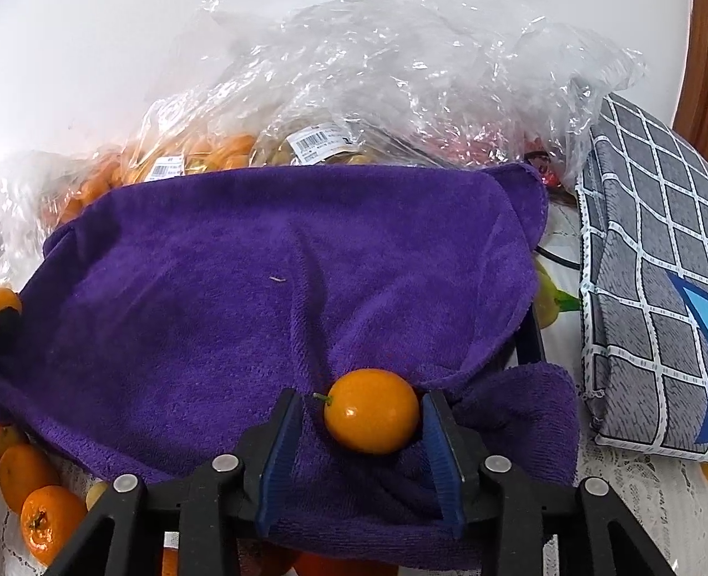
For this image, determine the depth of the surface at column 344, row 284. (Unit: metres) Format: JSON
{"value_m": 0.185}
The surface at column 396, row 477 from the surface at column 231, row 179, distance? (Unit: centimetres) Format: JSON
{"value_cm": 22.3}
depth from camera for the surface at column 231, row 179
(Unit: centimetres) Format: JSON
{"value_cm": 23.5}
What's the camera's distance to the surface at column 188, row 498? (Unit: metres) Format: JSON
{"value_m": 0.058}
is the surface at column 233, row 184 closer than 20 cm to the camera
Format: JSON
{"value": false}
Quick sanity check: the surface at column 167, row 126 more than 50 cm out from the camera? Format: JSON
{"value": false}
